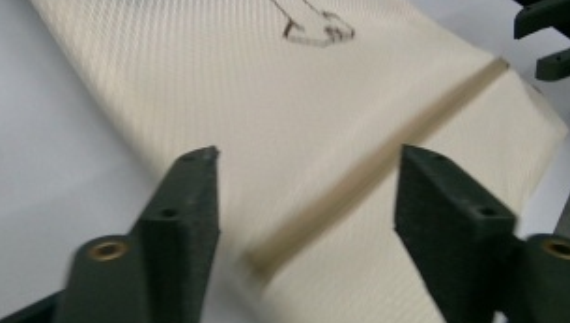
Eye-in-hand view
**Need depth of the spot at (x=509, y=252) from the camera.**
7.4 centimeters

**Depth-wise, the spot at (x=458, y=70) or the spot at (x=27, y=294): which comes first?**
The spot at (x=27, y=294)

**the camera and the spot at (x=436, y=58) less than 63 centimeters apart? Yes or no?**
Yes

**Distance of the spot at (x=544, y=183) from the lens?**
27.9 centimeters

